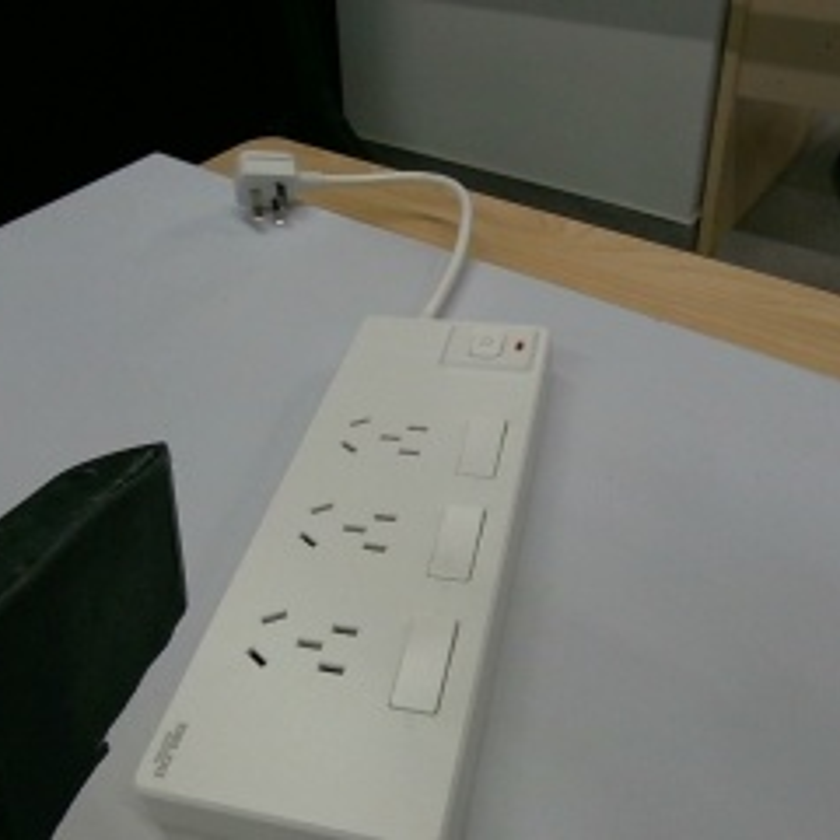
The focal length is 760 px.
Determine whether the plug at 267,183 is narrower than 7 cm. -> yes
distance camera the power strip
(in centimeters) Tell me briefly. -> Measured from the camera, the power strip is 20.2 cm away.
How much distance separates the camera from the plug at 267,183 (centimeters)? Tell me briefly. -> The plug at 267,183 is at a depth of 45.9 cm.
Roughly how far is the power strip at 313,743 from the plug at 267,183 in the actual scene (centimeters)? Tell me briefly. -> Going straight from the power strip at 313,743 to the plug at 267,183 covers 35.3 cm.
